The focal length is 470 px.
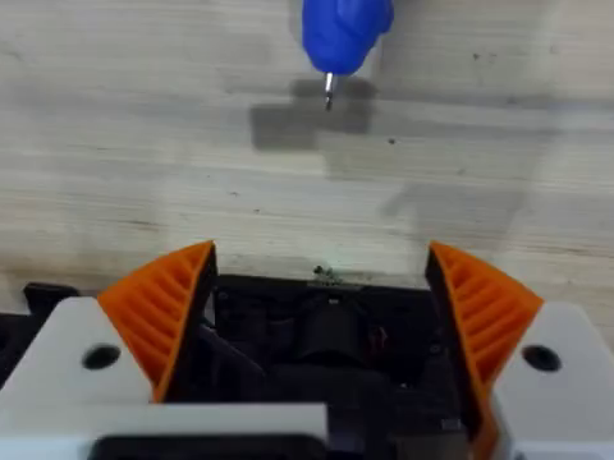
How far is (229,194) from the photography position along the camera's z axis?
0.349 meters

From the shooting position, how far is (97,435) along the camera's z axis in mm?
101

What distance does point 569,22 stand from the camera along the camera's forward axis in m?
0.271

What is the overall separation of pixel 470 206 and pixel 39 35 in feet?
1.024

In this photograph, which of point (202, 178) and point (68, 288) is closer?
point (202, 178)

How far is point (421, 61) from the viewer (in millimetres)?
287

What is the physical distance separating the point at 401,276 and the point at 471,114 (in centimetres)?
14.3

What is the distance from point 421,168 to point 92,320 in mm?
252

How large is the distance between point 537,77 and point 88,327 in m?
0.287

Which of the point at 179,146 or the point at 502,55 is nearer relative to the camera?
the point at 502,55

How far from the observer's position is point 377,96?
30.2cm

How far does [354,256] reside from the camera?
37.9 cm

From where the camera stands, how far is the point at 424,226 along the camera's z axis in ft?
1.178

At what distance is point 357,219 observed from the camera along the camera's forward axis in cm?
35.8

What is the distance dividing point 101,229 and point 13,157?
0.264ft

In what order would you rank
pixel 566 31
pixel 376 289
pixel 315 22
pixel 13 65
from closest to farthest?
pixel 315 22 → pixel 566 31 → pixel 13 65 → pixel 376 289

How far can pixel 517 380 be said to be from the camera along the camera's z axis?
100 millimetres

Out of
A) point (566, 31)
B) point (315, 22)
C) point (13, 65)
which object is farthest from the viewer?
point (13, 65)

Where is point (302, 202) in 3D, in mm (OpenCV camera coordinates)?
(-3, -21, 351)

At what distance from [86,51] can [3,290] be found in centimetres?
25.1

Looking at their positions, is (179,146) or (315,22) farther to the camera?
(179,146)

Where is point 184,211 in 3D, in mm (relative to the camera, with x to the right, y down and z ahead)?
(-94, -14, 360)

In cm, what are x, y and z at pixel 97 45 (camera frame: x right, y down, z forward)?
(-13.2, -11.6, 29.2)
